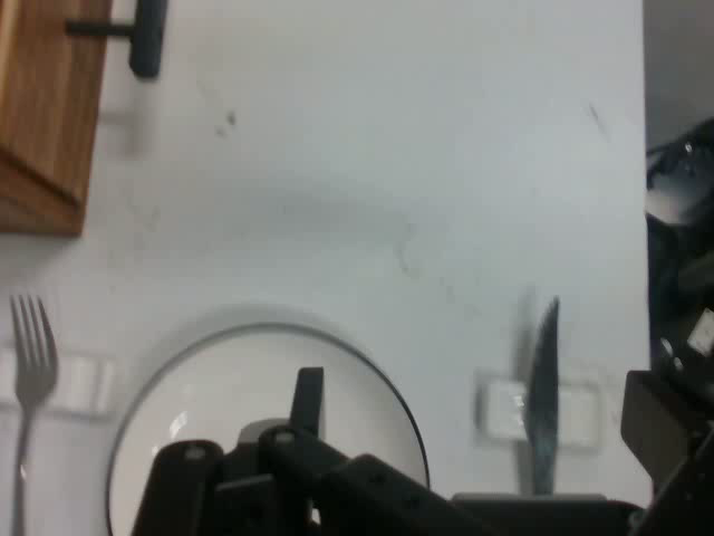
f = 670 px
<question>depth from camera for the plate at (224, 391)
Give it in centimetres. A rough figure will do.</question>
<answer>42 centimetres, roughly.</answer>
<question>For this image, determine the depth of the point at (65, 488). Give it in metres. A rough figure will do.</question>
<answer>It's about 0.42 metres away.</answer>
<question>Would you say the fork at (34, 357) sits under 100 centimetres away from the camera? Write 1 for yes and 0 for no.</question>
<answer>1</answer>
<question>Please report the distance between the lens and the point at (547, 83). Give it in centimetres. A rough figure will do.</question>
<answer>Roughly 46 centimetres from the viewpoint.</answer>
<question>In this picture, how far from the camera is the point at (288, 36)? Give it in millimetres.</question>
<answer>The depth is 470 millimetres.</answer>
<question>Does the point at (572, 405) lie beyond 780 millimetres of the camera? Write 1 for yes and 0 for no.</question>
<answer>0</answer>
